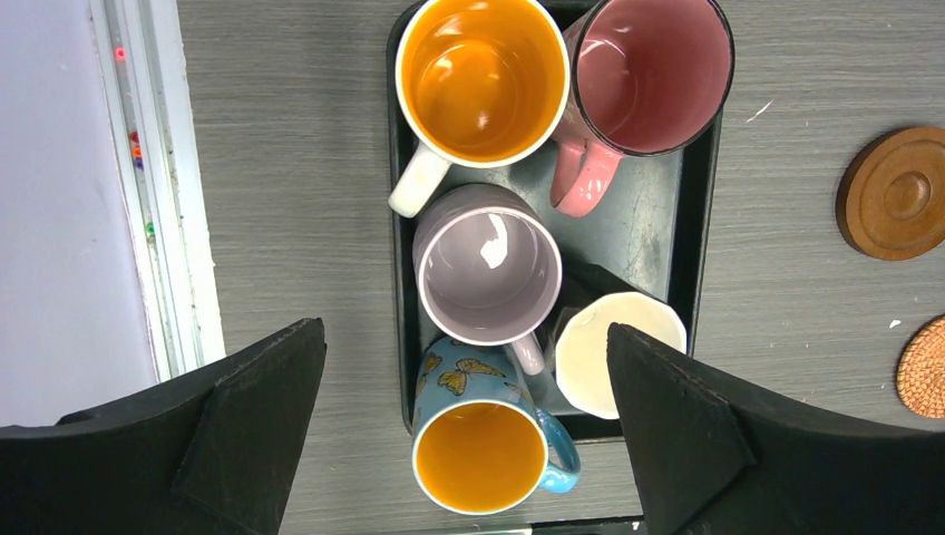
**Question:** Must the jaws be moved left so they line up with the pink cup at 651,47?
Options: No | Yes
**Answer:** No

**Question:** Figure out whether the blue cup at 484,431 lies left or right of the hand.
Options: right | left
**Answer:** right

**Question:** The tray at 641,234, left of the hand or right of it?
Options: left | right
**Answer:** right

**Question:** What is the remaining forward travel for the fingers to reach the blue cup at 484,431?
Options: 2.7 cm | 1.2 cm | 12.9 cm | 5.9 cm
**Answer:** 5.9 cm

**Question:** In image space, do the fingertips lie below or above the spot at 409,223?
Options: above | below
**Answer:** below

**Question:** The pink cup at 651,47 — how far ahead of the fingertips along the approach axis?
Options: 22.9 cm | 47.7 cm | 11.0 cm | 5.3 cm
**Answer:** 22.9 cm

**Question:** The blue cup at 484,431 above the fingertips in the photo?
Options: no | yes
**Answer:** no

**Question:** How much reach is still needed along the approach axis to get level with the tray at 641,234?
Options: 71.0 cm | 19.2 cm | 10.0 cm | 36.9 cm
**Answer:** 19.2 cm

